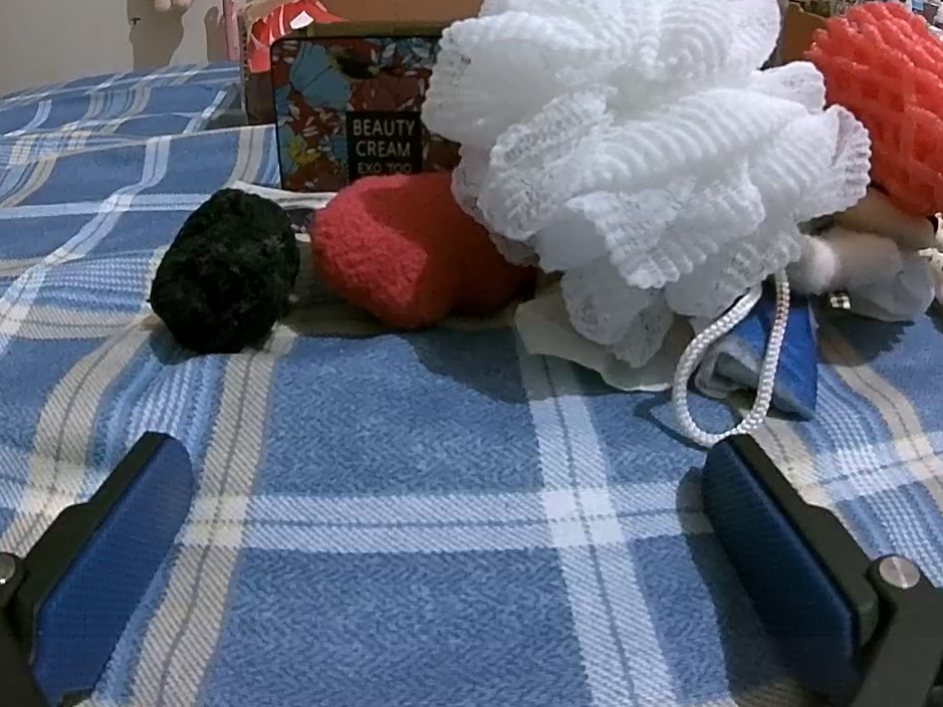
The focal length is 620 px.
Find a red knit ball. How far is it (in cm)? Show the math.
Pixel: (398, 250)
Edges: (349, 185), (458, 311)
Span in pixels = √((458 − 349)² + (311 − 185)²) = 167 px
Physical span ≈ 4.2 cm
Depth = focal length × physical span / span in pixels = 620 × 4.2 / 167 = 15.6 cm
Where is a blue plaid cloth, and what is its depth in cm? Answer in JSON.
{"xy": [448, 617], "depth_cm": 8.3}
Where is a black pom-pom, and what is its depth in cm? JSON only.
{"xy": [225, 277], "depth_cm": 13.1}
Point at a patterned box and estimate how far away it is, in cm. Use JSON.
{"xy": [347, 86], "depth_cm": 17.5}
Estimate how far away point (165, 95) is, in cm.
37.2
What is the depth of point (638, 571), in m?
0.090
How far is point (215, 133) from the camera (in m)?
0.265
